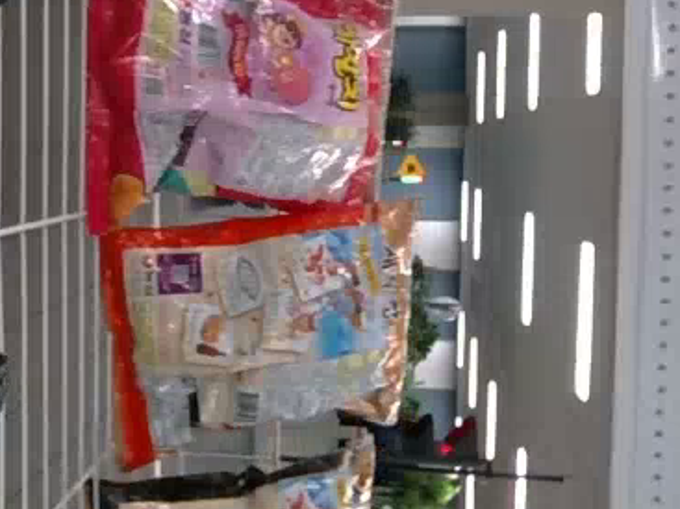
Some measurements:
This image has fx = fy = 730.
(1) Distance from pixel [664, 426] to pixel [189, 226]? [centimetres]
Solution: About 36.6cm.
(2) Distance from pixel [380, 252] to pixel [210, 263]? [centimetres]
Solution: About 11.6cm.
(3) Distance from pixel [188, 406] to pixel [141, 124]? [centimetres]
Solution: About 19.2cm.
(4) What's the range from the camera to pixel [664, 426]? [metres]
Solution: The camera is 0.548m from pixel [664, 426].
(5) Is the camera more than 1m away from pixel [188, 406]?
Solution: no
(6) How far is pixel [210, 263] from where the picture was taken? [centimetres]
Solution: Somewhere near 47.5cm.
